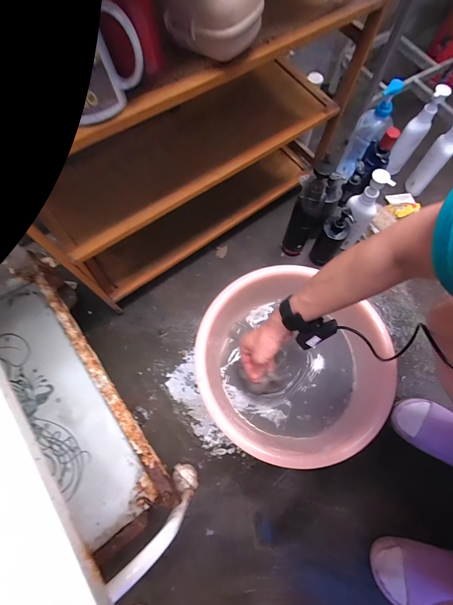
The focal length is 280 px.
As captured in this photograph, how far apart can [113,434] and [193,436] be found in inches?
7.55

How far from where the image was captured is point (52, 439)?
46.6cm

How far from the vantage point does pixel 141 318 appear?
27.35 inches

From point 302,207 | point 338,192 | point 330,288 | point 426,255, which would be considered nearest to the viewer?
point 426,255

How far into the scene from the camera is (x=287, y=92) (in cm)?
62.7

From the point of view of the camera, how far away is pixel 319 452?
48.4 centimetres

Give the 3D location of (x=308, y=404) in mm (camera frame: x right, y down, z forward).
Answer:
(175, 217, 572)

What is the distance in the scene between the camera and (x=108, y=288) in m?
0.649

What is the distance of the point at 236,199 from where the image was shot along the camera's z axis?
850 mm

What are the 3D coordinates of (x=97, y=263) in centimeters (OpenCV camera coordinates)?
(-29.1, -8.8, 65.5)

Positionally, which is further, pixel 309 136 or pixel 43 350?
pixel 309 136

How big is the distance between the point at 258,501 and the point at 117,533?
0.284 m

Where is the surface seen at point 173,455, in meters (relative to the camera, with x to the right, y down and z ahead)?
(-0.111, 0.329, 0.587)

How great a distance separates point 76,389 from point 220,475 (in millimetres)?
339

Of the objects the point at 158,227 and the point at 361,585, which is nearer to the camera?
the point at 361,585

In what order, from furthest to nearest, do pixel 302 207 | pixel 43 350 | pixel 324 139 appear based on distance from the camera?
pixel 324 139 > pixel 302 207 > pixel 43 350

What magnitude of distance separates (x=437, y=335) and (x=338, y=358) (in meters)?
0.275

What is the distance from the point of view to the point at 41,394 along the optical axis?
0.489m

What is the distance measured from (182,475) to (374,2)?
2.758 feet

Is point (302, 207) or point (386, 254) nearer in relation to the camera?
point (386, 254)

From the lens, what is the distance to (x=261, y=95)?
0.616m

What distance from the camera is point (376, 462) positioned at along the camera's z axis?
674mm

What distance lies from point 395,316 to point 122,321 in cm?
70.5
